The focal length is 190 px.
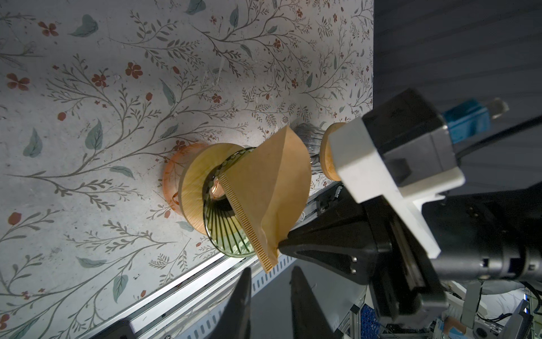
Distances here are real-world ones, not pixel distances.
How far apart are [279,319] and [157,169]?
0.425m

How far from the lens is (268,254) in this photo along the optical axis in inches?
6.82

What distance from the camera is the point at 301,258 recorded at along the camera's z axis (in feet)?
0.574

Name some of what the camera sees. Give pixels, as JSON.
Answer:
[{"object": "green dripper", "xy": [226, 234]}]

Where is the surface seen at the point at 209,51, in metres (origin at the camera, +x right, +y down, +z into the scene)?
(-0.090, -0.162, 0.280)

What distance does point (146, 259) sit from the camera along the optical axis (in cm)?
25.9

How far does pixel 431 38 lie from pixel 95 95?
0.789 metres

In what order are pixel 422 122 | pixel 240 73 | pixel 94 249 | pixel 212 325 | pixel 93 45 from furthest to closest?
pixel 212 325 > pixel 240 73 > pixel 94 249 > pixel 93 45 > pixel 422 122

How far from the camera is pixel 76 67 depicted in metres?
0.196

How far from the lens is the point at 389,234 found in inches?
5.29

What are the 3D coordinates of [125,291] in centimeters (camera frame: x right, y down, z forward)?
(-19.0, 14.8, 24.8)

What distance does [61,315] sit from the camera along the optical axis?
21.2 cm

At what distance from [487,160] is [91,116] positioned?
0.862 m

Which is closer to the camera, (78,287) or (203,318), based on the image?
(78,287)

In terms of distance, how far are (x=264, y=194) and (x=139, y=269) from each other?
0.226 m

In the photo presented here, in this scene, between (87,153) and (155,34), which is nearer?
(87,153)

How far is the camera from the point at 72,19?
0.190m

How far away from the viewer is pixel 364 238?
132mm
